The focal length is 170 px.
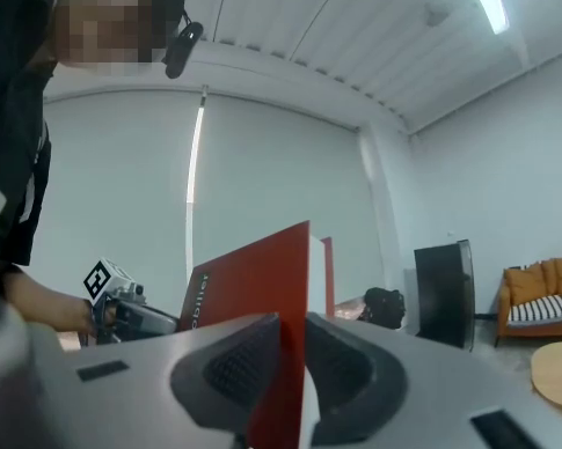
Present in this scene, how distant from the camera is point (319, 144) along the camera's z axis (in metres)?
1.672

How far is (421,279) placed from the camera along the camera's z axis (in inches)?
47.03

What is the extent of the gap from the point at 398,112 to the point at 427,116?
43.2 cm

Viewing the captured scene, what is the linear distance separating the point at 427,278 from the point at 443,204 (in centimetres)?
134.6

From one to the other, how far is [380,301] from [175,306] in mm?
1627

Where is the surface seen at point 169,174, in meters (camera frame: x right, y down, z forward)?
(-0.777, -0.354, 1.098)

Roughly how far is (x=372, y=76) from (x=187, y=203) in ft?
7.391

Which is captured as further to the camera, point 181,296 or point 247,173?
point 247,173

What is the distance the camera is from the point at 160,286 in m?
0.938

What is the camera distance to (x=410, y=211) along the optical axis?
1.722 meters

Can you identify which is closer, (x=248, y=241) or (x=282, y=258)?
(x=282, y=258)

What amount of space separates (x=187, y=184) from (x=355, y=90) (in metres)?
2.075

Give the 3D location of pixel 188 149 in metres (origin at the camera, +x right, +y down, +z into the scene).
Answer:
(-0.693, -0.558, 1.180)

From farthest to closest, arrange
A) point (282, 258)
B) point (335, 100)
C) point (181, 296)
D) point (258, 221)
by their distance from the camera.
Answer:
point (335, 100)
point (258, 221)
point (181, 296)
point (282, 258)

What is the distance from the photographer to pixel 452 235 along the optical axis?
1658mm

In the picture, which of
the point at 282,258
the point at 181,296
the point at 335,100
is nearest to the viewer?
the point at 282,258

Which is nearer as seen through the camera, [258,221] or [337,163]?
[258,221]

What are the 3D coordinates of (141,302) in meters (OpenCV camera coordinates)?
(-0.259, 0.141, 0.261)

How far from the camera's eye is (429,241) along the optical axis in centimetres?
178.7

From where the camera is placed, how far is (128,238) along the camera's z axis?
92.1 cm

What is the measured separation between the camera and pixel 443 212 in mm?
1786

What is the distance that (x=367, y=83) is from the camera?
1.578 meters

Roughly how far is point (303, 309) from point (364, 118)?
2.425 metres
